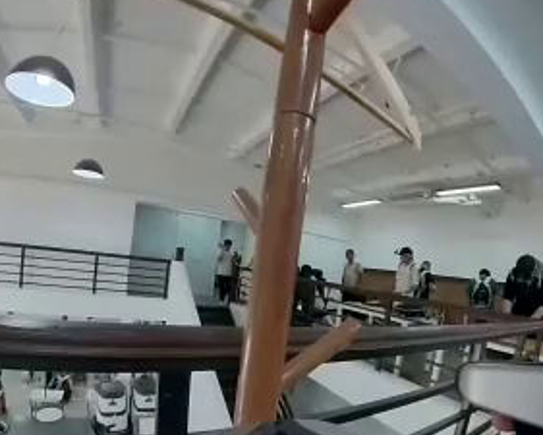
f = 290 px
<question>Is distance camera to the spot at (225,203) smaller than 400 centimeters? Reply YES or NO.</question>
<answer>NO</answer>
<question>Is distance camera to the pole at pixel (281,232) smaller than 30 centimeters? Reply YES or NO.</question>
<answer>YES</answer>
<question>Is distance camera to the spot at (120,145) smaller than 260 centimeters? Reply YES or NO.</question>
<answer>NO</answer>
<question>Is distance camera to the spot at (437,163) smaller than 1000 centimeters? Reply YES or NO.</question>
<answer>YES</answer>
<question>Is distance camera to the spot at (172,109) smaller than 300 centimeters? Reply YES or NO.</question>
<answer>NO</answer>
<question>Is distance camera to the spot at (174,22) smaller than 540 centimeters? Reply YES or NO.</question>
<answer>YES</answer>
